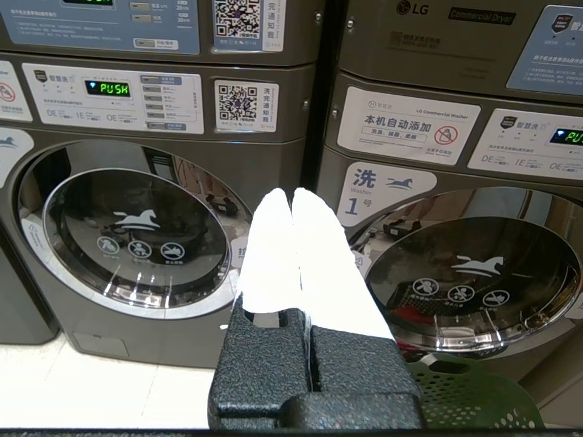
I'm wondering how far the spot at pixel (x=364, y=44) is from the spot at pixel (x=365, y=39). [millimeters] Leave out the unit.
7
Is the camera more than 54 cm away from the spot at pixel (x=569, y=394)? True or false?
True
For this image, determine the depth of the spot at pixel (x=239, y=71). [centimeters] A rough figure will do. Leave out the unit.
59
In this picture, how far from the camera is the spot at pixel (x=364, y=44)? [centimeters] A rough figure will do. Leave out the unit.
55
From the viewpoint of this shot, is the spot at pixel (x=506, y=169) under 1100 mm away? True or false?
True
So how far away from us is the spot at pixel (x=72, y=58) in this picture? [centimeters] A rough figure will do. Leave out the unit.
56
